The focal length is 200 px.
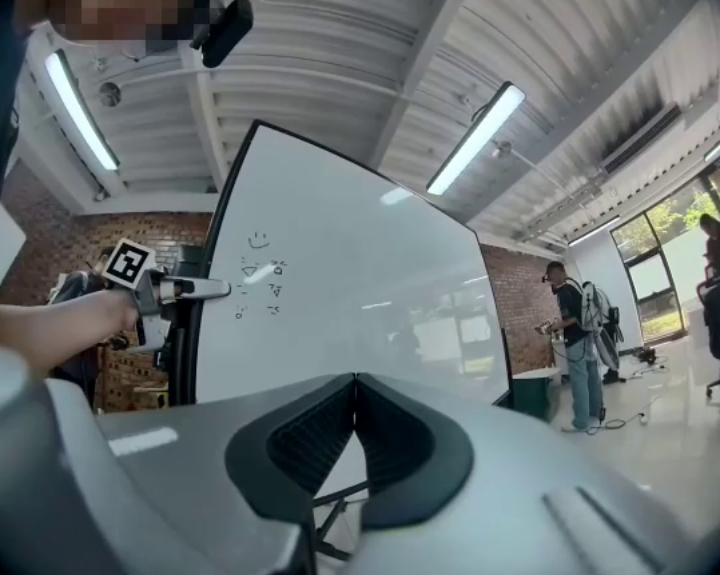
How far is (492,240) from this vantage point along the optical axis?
2530 millimetres

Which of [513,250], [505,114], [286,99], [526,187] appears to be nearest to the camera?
[505,114]

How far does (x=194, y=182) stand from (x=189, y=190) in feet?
0.404

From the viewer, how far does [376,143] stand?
1.499 metres

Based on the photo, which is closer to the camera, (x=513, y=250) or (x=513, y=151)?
(x=513, y=151)

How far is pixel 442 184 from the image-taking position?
58.78 inches

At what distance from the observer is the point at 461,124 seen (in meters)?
1.265

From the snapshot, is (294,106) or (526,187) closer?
(294,106)

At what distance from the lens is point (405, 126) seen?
133.4cm

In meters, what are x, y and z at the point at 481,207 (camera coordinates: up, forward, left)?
(0.948, 2.077, -1.447)

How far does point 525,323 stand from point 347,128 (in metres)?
3.021

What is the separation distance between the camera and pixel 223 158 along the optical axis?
56.98 inches

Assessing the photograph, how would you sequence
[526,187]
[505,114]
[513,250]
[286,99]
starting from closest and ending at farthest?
[505,114] < [286,99] < [526,187] < [513,250]

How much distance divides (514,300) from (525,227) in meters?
1.199

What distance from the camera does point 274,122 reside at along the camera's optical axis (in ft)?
4.046

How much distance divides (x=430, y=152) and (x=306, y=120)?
1.113m

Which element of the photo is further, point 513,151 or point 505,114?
point 513,151

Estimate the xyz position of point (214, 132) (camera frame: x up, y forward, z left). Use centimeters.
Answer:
(124.4, 117.2, 119.3)

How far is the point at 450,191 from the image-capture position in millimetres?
2025

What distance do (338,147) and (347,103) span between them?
40.8 centimetres

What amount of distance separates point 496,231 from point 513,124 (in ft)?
5.547

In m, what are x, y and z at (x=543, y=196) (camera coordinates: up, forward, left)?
(1.123, 1.856, -2.297)

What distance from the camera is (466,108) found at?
1120 mm
